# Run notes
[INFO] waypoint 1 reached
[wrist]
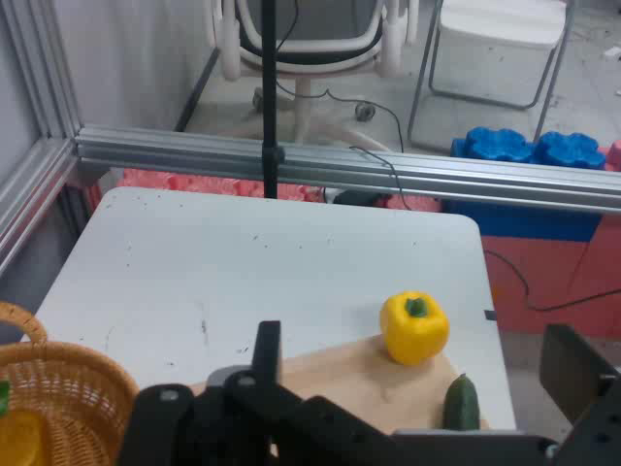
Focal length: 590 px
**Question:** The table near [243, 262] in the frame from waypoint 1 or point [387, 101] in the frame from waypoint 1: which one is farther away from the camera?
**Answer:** point [387, 101] in the frame from waypoint 1

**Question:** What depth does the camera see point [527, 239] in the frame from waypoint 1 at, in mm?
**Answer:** 1368

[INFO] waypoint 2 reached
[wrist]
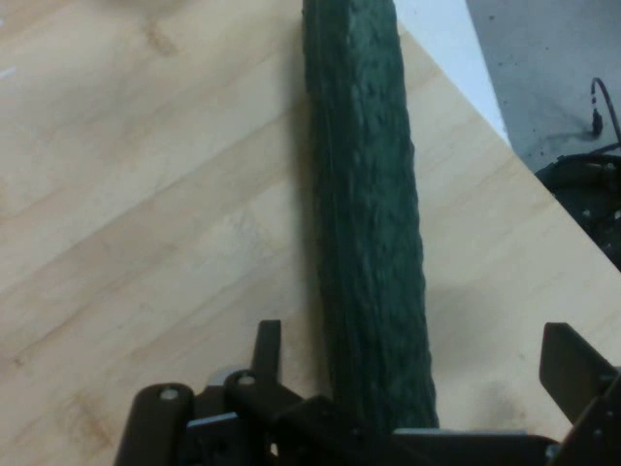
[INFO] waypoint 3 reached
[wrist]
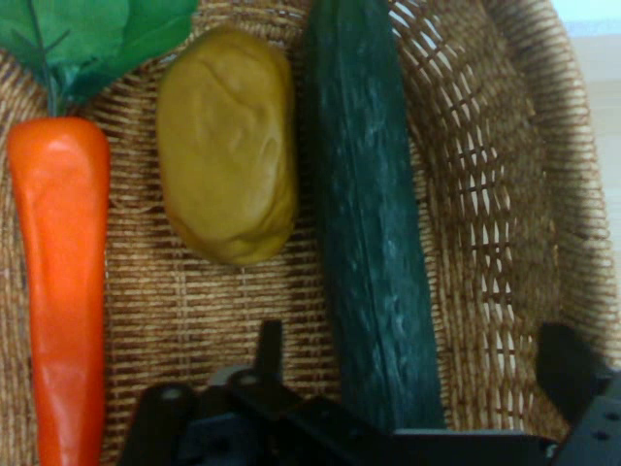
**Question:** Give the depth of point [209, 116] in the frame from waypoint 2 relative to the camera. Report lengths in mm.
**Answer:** 235

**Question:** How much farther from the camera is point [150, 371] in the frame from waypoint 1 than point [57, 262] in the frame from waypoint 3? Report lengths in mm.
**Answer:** 393

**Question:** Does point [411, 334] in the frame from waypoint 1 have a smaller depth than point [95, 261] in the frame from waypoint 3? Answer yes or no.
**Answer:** No.

